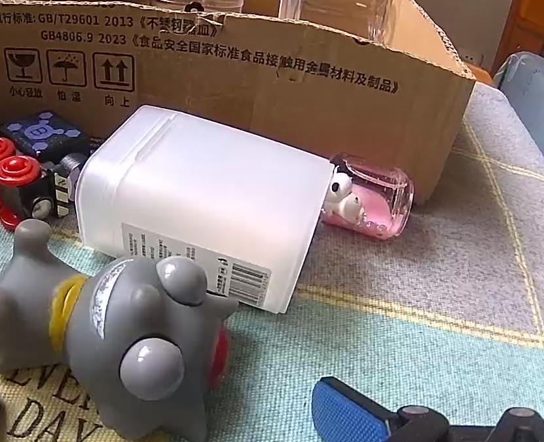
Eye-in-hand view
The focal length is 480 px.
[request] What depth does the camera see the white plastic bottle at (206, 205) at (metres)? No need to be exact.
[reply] 0.16 m.
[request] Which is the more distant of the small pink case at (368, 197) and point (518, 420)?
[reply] The small pink case at (368, 197).
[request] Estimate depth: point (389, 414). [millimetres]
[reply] 101 mm.
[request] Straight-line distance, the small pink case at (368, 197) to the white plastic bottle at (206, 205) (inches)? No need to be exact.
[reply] 3 in.
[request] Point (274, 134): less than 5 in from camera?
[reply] No.
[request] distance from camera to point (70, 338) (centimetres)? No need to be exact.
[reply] 11 cm.
